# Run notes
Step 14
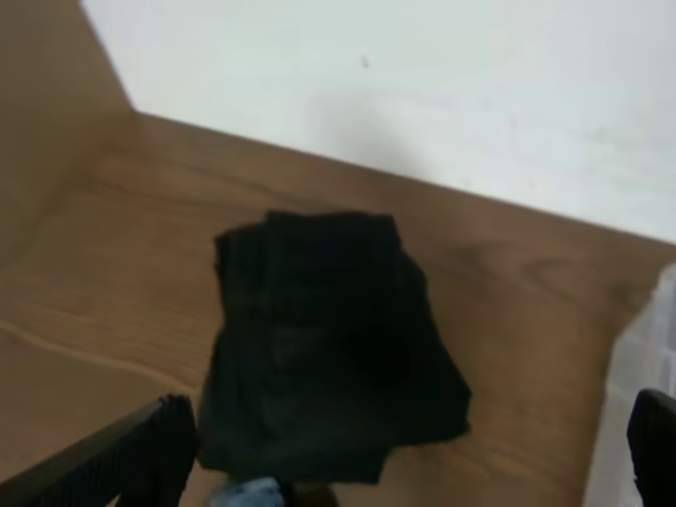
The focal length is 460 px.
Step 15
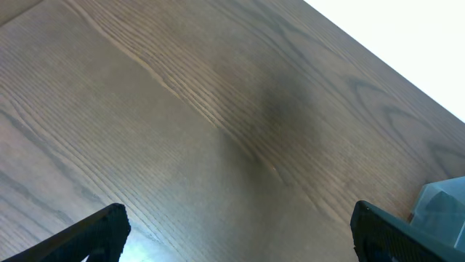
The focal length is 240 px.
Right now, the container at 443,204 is 17 inches from the gripper tips.
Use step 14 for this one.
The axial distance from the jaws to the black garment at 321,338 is 12 inches.
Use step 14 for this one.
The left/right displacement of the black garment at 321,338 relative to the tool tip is 3 inches to the left.
